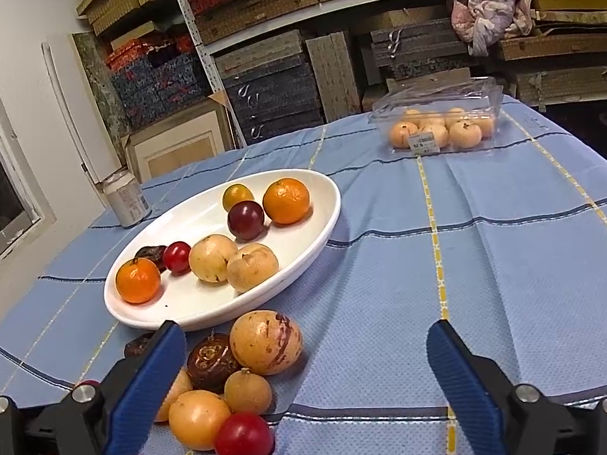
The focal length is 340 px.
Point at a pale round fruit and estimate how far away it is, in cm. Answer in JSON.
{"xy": [266, 340], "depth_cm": 18.4}
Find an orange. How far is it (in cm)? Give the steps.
Pixel: (287, 197)
Edge pixels: (270, 217), (303, 184)
Size in the image = √((303 − 270)² + (217 − 184)²) = 47 px
True size ≈ 4.7 cm
Depth = focal length × true size / size in the image = 340 × 4.7 / 47 = 34.0 cm
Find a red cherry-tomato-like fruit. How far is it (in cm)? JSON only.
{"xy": [245, 438], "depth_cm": 14.5}
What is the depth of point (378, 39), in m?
1.151
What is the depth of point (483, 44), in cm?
95.4
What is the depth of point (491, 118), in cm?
37.3
